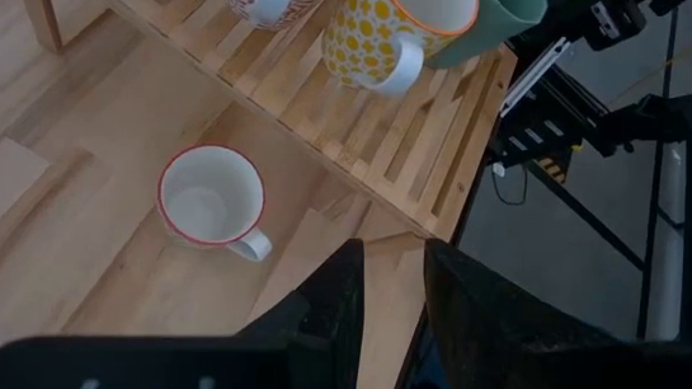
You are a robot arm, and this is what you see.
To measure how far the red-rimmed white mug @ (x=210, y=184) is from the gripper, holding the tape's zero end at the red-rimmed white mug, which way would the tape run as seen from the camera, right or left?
Right.
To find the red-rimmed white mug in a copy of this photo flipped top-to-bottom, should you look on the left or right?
Left.
